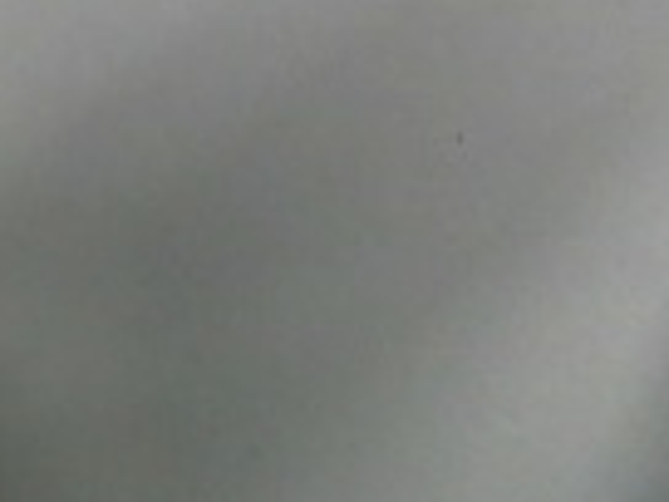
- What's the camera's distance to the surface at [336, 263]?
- I'd say 10.7 centimeters.
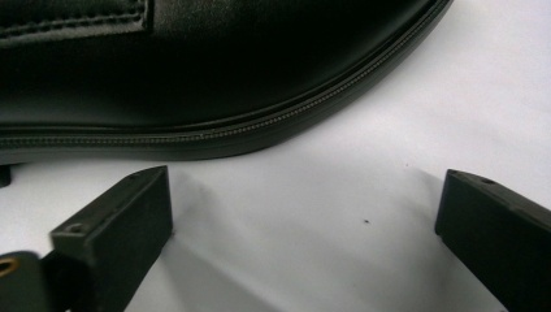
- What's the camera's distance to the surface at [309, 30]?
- I'd say 9.2 centimeters.
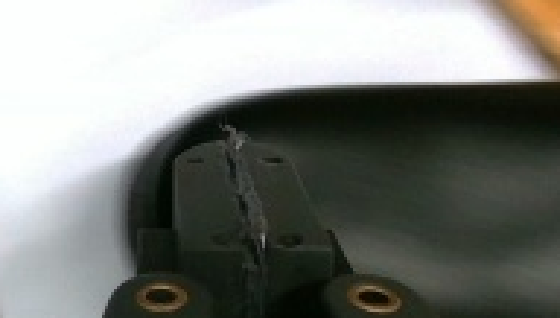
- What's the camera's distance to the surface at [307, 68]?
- I'd say 22.6 centimeters.
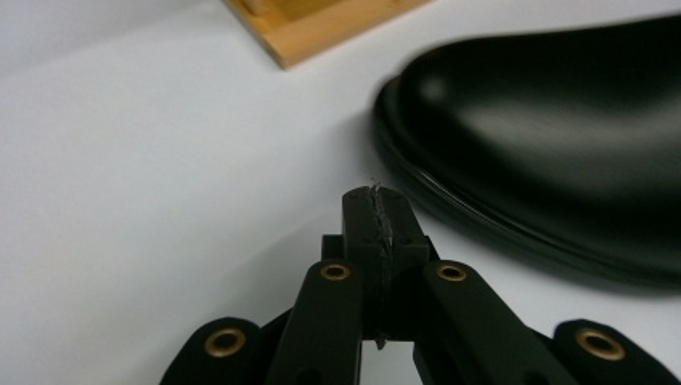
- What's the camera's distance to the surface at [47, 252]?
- I'd say 14.3 centimeters.
